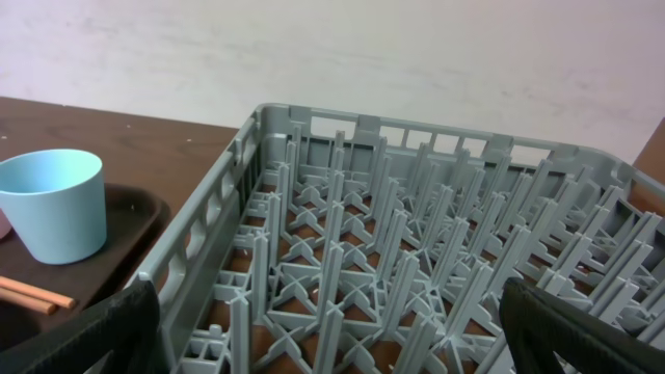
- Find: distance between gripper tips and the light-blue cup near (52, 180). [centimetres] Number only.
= 32.9
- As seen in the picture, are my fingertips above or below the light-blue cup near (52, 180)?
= below
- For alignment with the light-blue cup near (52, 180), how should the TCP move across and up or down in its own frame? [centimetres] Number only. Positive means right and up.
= (-25.3, -5.1)
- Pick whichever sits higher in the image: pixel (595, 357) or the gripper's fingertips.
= the gripper's fingertips
